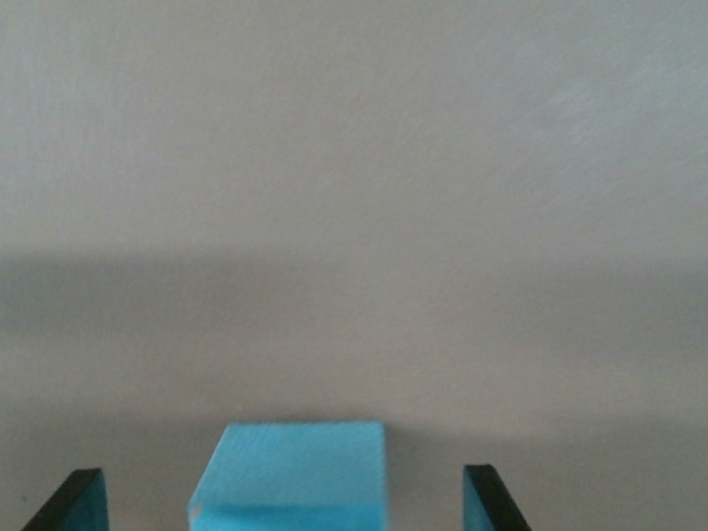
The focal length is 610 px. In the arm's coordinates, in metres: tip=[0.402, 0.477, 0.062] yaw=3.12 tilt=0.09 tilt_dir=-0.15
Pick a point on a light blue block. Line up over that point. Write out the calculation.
Light blue block: pixel (288, 522)
Where the gripper would land: (310, 397)
Offset right in the image ≈ 0.000 m
Offset up in the image ≈ -0.013 m
Image right, in the arm's axes = (cos(yaw), sin(yaw)) = (cos(3.12), sin(3.12)) = (-1.000, 0.022)
Image up, in the arm's axes = (-sin(yaw), cos(yaw)) = (-0.022, -1.000)
Move = offset right × image right + offset up × image up = 0.000 × (-1.000, 0.022) + (-0.013) × (-0.022, -1.000) = (0.000, 0.013) m
New position = tip + move = (0.402, 0.477) + (0.000, 0.013) = (0.402, 0.490) m
Distance to move = √(0.000² + 0.013²) = 0.013 m
Lined up already (within 0.02 m)? 0.013 < 0.02, so yes
